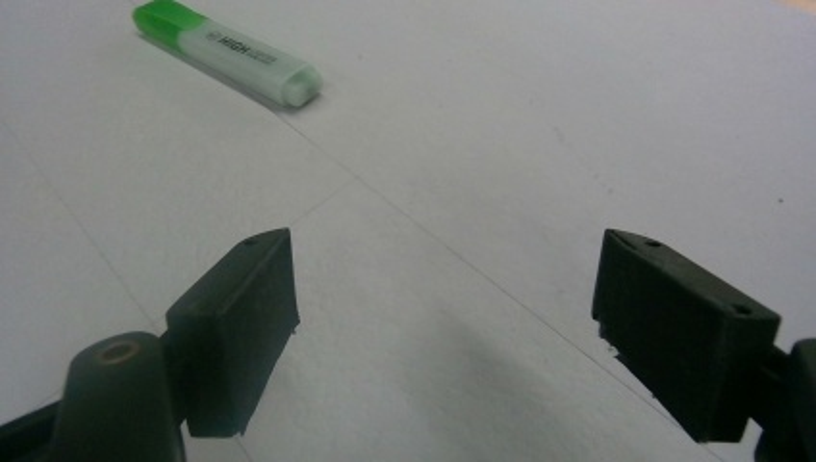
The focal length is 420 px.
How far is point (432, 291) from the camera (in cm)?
14.9
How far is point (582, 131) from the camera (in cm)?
19.9
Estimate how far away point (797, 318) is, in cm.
14.8
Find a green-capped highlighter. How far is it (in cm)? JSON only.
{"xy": [256, 64], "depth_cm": 19.8}
